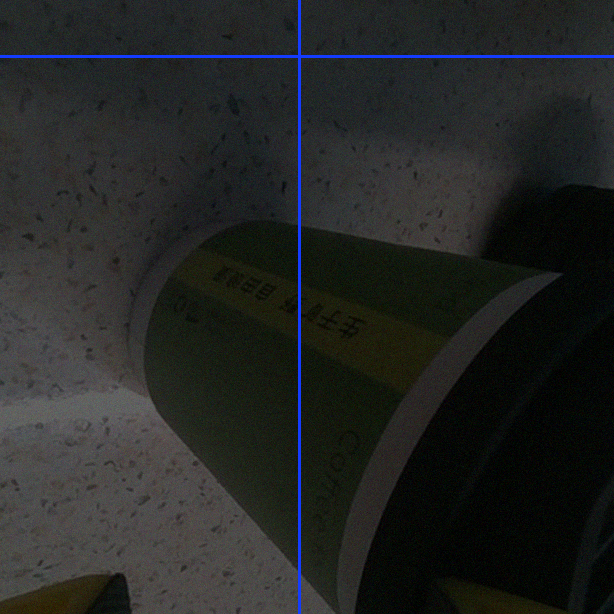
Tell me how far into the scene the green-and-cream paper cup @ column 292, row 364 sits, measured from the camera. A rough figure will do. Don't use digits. Four inches.
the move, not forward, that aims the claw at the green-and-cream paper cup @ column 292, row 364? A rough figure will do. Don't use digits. Right by zero inches, up by one inch.
